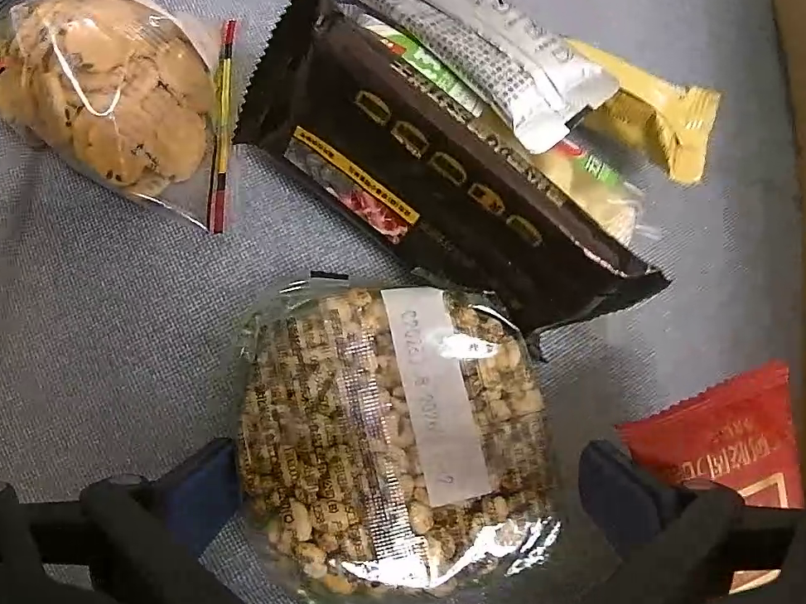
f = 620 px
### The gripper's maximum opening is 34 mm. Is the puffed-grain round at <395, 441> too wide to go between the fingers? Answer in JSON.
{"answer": true}

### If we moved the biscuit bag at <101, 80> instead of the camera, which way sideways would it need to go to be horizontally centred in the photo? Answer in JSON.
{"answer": "right"}

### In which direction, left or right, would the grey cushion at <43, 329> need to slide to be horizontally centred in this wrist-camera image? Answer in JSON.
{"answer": "right"}

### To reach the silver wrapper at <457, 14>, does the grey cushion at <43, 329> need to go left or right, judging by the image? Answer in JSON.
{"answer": "right"}

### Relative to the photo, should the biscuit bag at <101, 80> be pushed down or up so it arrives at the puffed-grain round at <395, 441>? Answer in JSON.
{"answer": "down"}

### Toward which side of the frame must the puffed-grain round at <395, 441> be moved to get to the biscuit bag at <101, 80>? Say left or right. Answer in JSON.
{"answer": "left"}

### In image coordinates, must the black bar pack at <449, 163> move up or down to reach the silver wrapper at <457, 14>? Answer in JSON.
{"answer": "up"}

